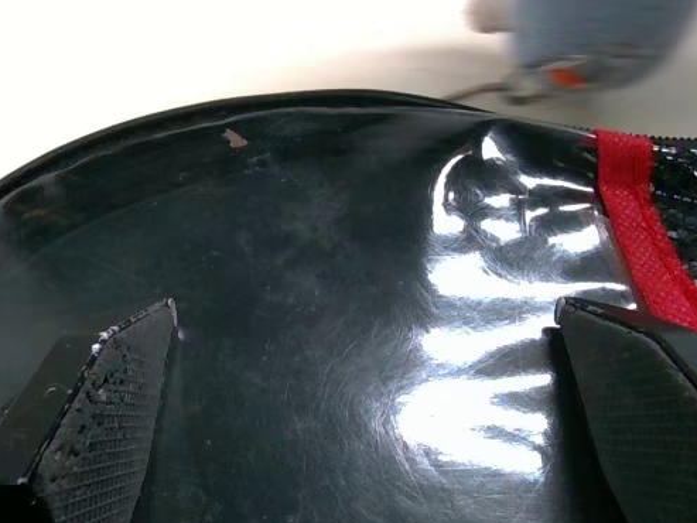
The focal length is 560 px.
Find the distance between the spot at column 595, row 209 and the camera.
Roughly 0.123 metres
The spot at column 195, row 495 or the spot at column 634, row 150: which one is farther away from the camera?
The spot at column 634, row 150
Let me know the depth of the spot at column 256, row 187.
Roughly 0.130 metres
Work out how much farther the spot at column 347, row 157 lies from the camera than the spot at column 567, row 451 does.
Roughly 0.037 metres
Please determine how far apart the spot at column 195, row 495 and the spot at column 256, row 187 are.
Roughly 0.070 metres
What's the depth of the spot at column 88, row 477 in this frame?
Roughly 0.063 metres
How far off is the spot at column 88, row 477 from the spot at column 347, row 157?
Roughly 0.088 metres
